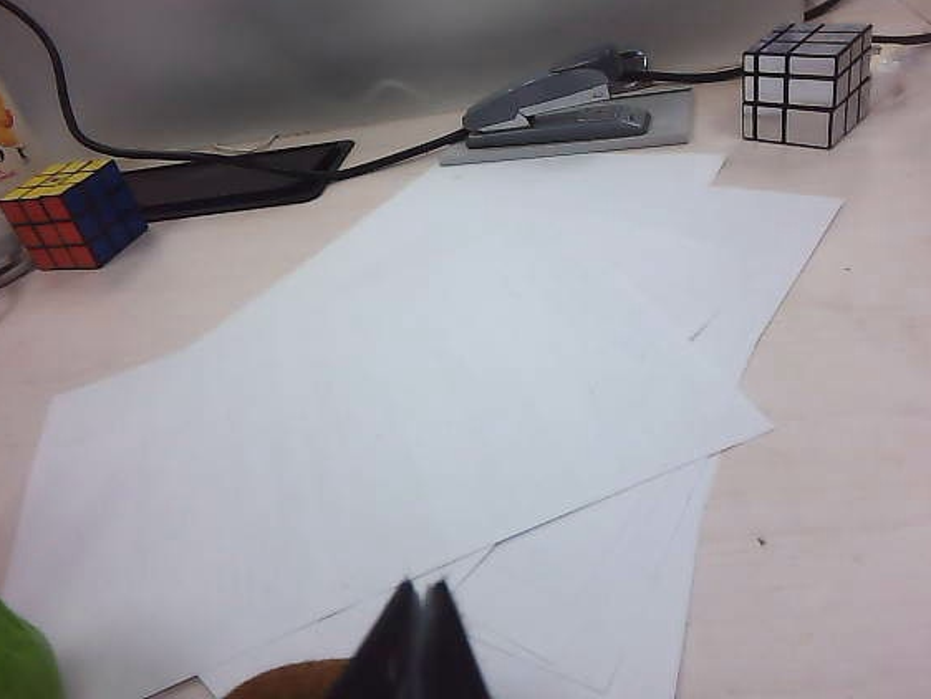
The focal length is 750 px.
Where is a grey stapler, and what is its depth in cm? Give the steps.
Pixel: (572, 103)
Edge pixels: (553, 67), (558, 141)
Size in the image = √((558 − 553)² + (141 − 67)²) = 74 px
True size ≈ 5.1 cm
Distance = focal length × true size ÷ size in the image = 750 × 5.1 ÷ 74 = 51.7 cm
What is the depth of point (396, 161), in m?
0.582
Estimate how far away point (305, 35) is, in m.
0.642
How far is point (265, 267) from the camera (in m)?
0.479
